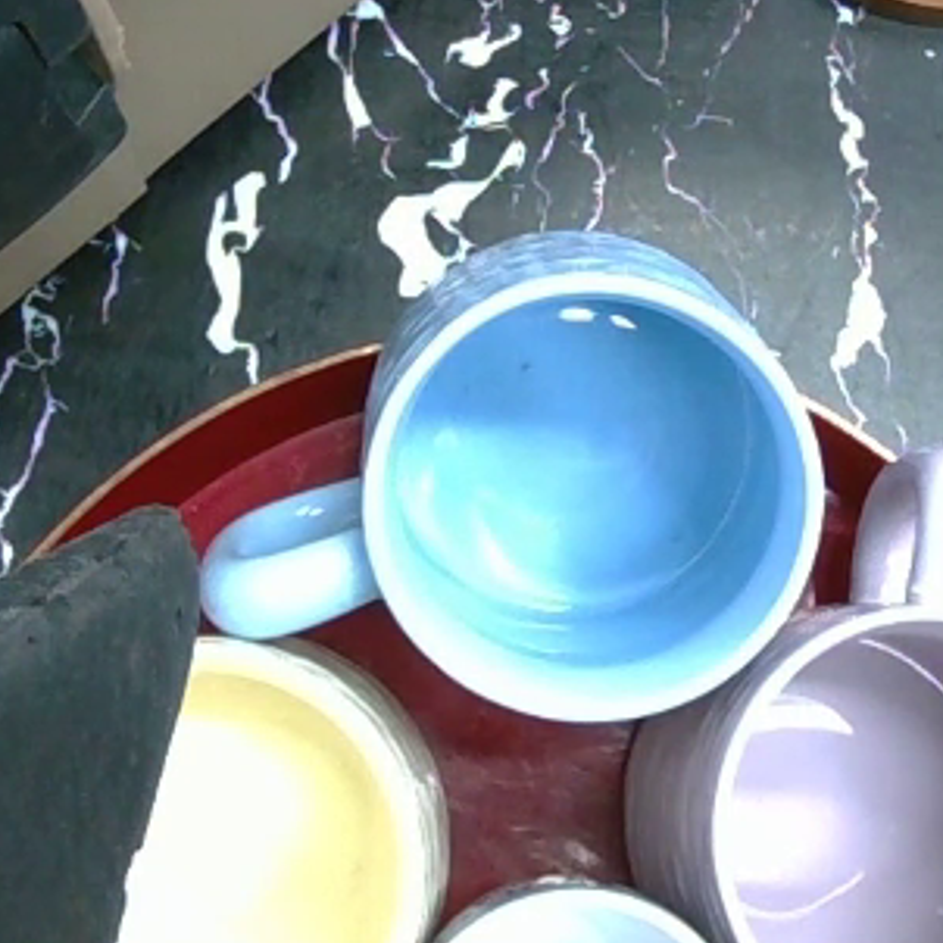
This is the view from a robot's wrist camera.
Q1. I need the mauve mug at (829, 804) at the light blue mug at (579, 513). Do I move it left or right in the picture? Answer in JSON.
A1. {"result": "left"}

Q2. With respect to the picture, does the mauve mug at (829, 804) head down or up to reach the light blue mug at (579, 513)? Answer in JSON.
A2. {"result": "up"}

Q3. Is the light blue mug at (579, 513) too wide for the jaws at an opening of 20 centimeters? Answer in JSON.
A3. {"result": false}

